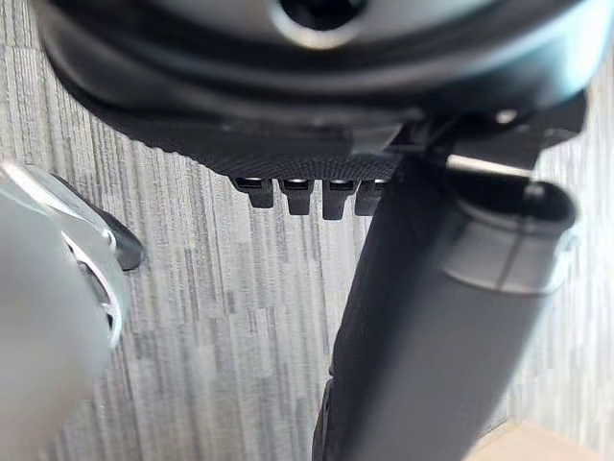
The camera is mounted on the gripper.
Which object lies further away from the lens, pixel (213, 267) or pixel (24, 351)?
Answer: Pixel (213, 267)
How far is pixel (383, 24) from me, looking through this camera?
Answer: Roughly 37 millimeters
Pixel (90, 116) closer than 1000 millimeters to the lens? Yes or no?
Answer: Yes
From this vantage point, how far off is pixel (87, 408)?
Answer: Roughly 492 millimeters
Pixel (136, 394) and pixel (6, 404): which of them is farther from the lens?
Answer: Pixel (136, 394)
If you measured straight from pixel (6, 404) to pixel (136, 394) with a ruler, what would you get?
Answer: Roughly 475 millimeters
